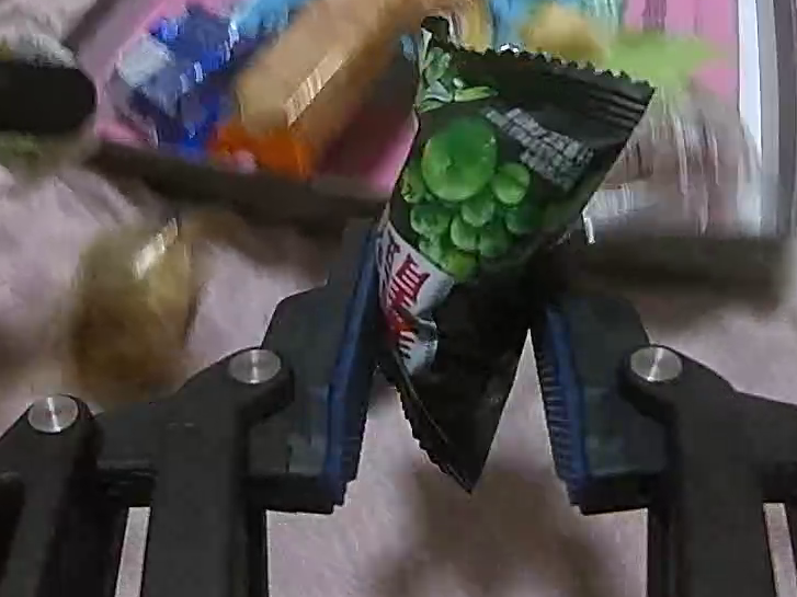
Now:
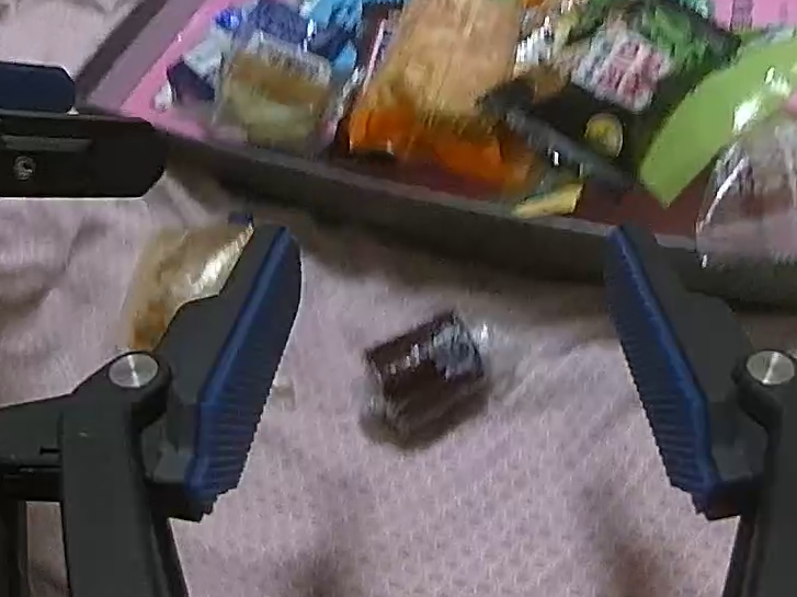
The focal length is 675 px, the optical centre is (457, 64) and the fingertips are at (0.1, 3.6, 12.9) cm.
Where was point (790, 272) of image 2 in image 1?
[686, 248]
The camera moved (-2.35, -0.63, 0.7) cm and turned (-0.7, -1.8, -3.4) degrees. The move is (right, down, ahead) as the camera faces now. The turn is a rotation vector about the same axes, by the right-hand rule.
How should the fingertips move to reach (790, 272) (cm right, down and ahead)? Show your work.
Match in image 1: (686, 248)
Lens distortion: too large to triangulate
Depth by eye ≈ 15.3 cm
Right of the camera ≈ 8.6 cm
Down from the camera ≈ 5.4 cm
From the fingertips = (right, down, depth) − fingertips = (8.6, 5.4, 15.3) − (0.1, 3.6, 12.9) = (8.5, 1.8, 2.4) cm
Between the fingers? no
